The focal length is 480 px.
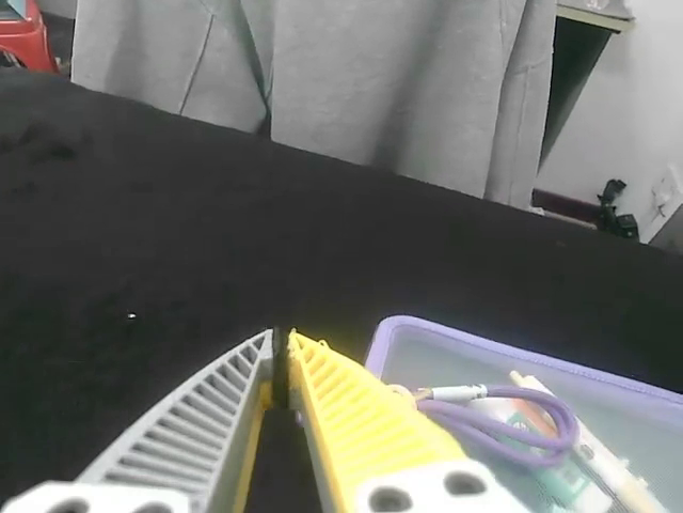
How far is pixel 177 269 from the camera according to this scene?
1.109 feet

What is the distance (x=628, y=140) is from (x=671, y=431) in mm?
1501

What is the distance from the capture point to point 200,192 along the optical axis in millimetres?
410

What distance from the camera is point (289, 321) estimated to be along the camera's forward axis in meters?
0.317

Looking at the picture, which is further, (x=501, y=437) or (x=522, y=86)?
(x=522, y=86)

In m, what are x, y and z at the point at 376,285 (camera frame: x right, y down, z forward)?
(0.034, 0.026, 0.356)

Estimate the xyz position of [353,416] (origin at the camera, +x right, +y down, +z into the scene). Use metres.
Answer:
(0.005, 0.033, 0.097)

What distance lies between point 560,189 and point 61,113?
1624mm

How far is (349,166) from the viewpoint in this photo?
1.542 ft

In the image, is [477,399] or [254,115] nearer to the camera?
[477,399]

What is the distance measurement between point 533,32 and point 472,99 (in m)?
0.081

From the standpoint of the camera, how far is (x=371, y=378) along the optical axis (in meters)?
0.109

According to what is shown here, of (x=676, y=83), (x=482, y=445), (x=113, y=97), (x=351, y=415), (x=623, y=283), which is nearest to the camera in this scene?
(x=351, y=415)

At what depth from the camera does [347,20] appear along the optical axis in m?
0.498

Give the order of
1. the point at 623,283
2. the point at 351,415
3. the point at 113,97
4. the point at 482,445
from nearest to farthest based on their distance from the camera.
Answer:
the point at 351,415
the point at 482,445
the point at 623,283
the point at 113,97

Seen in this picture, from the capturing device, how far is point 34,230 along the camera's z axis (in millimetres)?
351

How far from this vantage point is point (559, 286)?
0.387 meters

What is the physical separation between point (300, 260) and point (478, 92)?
0.922 ft

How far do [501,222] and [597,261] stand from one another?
8.5 cm

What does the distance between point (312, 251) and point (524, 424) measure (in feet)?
0.605

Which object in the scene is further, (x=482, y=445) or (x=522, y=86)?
(x=522, y=86)

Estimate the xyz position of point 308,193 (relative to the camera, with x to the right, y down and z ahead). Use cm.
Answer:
(-1.9, -5.0, 42.9)

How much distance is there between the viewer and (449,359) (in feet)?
1.042
